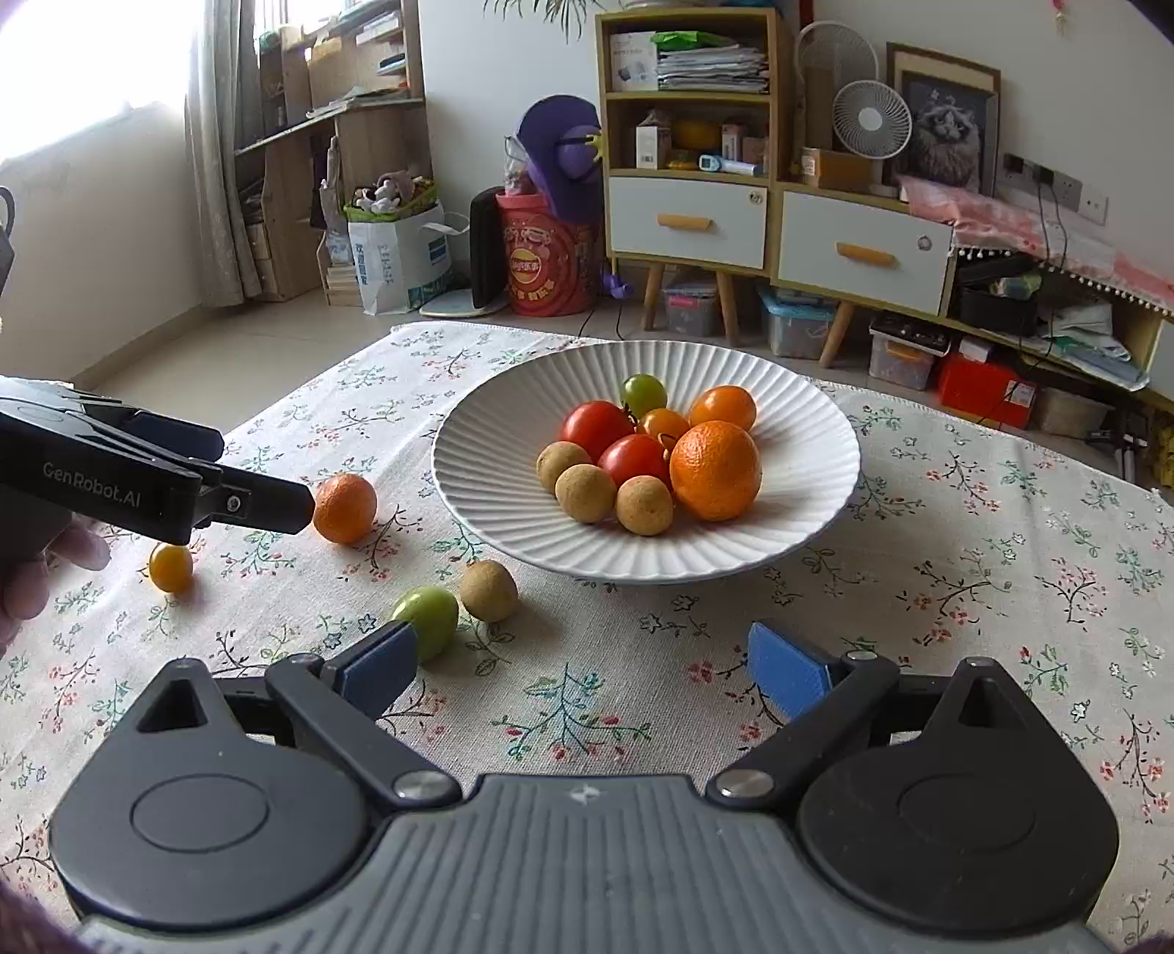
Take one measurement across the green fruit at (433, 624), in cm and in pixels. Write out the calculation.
True span: about 2.7 cm
Endpoints: (412, 589), (448, 647)
Span in the image = sqrt((448 - 412)^2 + (647 - 589)^2) = 68 px
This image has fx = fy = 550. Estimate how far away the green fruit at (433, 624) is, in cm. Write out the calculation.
Distance = focal length * true span / span in the image = 550 * 2.7 / 68 = 21.8 cm
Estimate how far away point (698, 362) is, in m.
0.329
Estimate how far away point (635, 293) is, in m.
1.289
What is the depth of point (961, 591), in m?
0.218
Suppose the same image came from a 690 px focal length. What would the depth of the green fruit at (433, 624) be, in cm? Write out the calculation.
Distance = focal length * true span / span in the image = 690 * 2.7 / 68 = 27.4 cm
